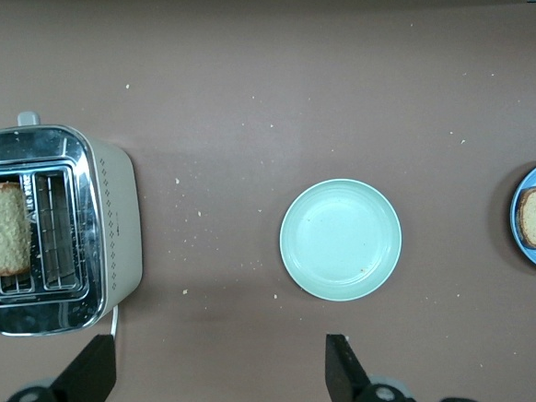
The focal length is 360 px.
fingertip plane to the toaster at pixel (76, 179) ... 10 inches
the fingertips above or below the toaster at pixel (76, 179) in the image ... Below
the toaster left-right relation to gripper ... Left
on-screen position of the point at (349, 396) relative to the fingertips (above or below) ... Below
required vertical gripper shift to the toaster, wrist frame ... 3 inches up
